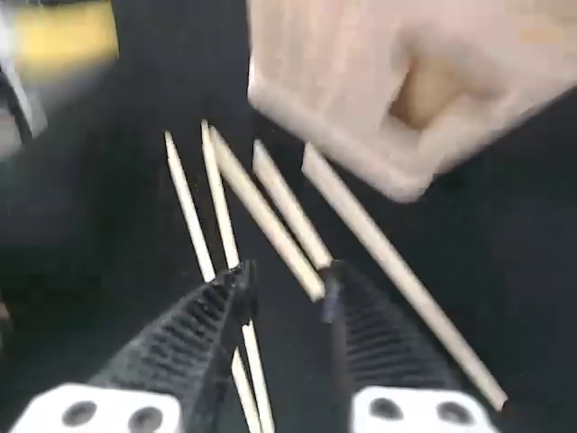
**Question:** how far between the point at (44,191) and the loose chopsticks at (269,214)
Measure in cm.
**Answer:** 13.2 cm.

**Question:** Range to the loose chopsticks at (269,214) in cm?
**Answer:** 24.7 cm.

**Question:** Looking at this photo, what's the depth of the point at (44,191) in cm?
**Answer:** 24.1 cm.

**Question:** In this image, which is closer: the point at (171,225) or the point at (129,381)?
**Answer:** The point at (129,381).

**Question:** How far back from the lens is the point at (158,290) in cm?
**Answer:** 23.7 cm.

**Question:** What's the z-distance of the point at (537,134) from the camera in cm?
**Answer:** 26.2 cm.

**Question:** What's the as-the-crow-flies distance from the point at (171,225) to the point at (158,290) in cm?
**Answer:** 3.8 cm.

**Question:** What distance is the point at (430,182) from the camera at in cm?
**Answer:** 25.5 cm.

